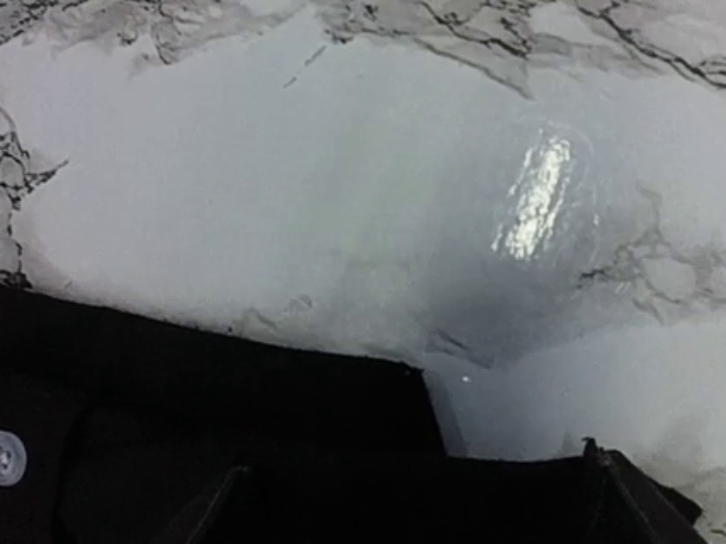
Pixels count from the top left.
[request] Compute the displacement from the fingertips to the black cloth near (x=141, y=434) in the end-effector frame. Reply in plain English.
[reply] Expressed in the hand's own frame, the displacement to the black cloth near (x=141, y=434) is 5 cm left, 0 cm up and 1 cm forward.
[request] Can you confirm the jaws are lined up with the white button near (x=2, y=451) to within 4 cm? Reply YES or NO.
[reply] NO
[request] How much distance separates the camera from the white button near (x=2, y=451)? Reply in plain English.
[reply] Measured from the camera, the white button near (x=2, y=451) is 10 cm away.
